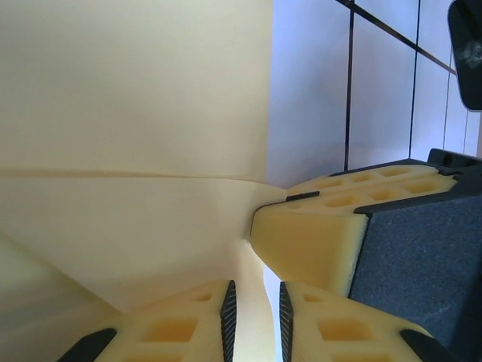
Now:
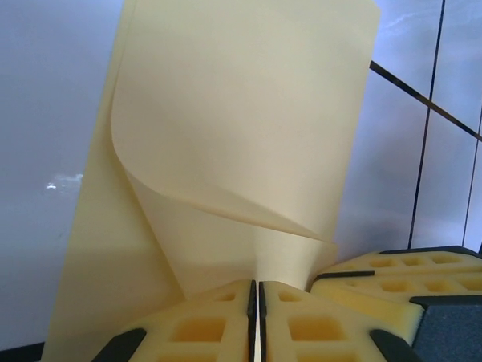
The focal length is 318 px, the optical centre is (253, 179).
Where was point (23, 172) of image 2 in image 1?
out of view
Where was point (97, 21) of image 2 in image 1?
out of view
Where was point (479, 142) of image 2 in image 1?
[418, 54]
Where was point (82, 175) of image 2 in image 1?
out of view
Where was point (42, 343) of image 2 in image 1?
out of view
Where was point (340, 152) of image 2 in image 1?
[230, 63]
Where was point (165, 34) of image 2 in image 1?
out of view
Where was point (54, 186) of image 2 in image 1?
out of view
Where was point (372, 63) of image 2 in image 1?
out of view
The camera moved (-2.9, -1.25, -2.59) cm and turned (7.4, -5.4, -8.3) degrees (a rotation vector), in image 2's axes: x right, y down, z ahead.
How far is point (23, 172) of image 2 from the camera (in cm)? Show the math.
Same point in image 1: out of view, so can't triangulate
Depth ≈ 6.3 cm
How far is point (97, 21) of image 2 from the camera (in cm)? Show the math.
Same point in image 1: out of view, so can't triangulate
Depth ≈ 6.9 cm
